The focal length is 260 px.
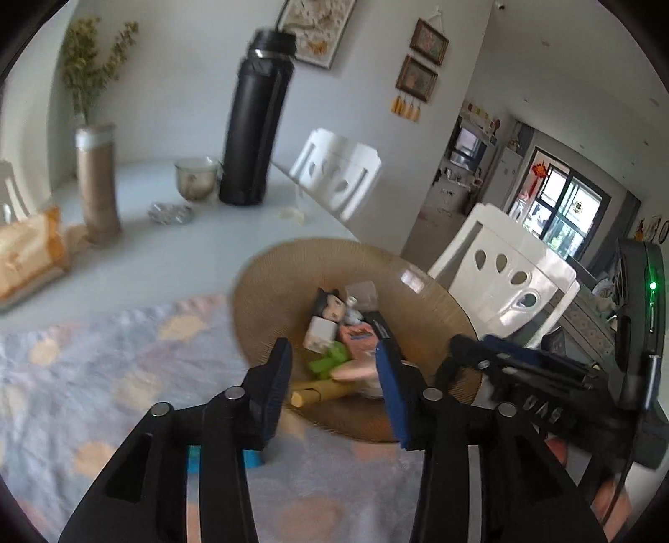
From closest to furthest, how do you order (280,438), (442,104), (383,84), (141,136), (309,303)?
(280,438) < (309,303) < (141,136) < (383,84) < (442,104)

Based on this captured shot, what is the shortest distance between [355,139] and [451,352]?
113.8 cm

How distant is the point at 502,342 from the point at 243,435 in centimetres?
19.6

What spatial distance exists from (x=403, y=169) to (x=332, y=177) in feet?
2.52

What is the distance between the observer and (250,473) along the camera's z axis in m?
0.16

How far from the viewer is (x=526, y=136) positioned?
3.43m

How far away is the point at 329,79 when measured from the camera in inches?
31.55

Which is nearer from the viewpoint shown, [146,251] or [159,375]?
[159,375]

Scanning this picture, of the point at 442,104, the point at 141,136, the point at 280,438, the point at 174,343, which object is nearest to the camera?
the point at 280,438

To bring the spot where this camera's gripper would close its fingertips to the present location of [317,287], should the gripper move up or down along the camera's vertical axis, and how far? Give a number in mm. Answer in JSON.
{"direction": "up", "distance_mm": 24}

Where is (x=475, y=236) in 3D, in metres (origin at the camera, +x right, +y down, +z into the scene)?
(0.401, -0.119, 0.630)

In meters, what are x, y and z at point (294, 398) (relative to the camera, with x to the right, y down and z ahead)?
(-0.028, 0.092, 0.183)

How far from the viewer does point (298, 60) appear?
685 millimetres

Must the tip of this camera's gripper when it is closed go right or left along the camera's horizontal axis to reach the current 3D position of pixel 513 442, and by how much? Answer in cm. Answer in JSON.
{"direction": "right", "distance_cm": 5.6}

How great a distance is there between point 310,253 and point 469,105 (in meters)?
4.32

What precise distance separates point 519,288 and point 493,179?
4947mm

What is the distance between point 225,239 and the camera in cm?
40.9

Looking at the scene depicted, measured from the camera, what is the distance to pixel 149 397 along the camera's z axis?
174mm

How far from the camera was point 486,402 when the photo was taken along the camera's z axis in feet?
0.88

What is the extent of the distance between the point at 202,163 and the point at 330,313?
439 mm

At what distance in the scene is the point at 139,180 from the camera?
20.28 inches

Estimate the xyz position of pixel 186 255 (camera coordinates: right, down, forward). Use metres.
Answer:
(-0.219, -0.036, 0.345)

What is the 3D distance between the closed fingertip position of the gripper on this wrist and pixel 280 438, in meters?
0.13

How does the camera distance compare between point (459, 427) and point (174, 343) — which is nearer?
point (459, 427)

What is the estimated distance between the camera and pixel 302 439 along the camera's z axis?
0.641ft

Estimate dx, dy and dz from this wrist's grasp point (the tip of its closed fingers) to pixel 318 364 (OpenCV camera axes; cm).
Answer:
(-1.2, 5.0, 11.5)

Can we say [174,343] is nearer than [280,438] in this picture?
No
